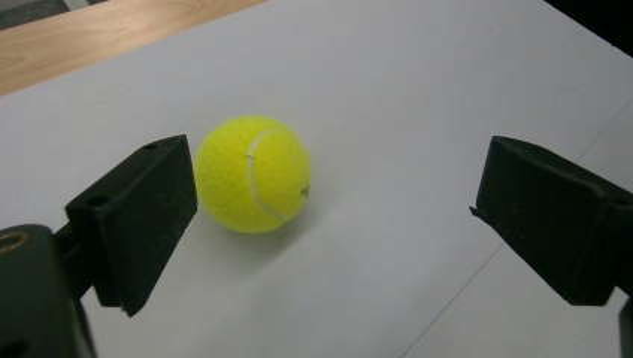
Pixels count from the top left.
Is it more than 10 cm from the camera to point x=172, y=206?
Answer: no
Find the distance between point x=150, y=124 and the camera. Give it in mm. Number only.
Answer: 224
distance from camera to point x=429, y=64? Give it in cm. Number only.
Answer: 30.8
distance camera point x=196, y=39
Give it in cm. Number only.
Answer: 27.2
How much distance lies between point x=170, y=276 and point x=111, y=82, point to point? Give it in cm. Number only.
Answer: 15.5
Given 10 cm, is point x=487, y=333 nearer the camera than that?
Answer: no
